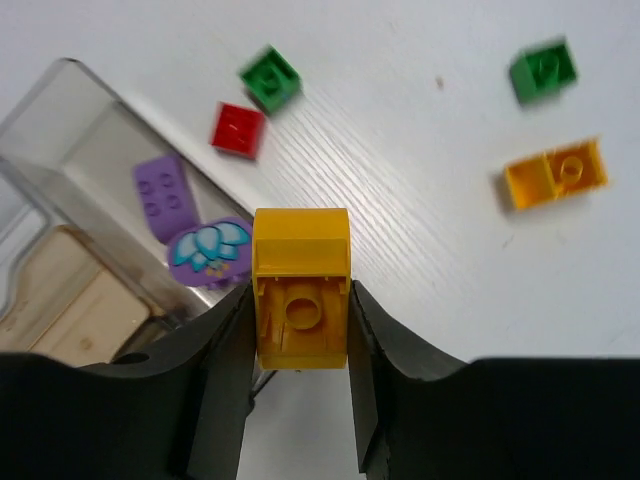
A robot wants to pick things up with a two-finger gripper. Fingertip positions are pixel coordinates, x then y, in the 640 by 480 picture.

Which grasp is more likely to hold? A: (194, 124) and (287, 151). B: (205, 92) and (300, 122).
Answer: A

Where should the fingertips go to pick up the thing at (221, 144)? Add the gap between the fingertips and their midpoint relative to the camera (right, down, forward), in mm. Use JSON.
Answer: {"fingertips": [[206, 126], [276, 144]], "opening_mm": 54, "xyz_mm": [-58, -81, 288]}

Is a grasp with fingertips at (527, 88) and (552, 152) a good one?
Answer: No

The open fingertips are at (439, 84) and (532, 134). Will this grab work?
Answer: No

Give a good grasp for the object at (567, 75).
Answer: [[490, 54], [583, 104]]

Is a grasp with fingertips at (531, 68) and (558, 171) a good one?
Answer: No

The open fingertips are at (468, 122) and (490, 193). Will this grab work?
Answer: No

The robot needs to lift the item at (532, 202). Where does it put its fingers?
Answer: [[528, 145], [551, 217]]

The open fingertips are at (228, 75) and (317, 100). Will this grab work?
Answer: Yes

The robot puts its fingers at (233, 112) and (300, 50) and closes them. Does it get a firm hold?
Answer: Yes

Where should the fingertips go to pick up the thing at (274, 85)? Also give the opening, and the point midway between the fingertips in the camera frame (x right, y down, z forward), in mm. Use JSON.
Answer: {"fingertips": [[245, 111], [299, 62]], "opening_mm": 54, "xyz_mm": [-35, -117, 288]}

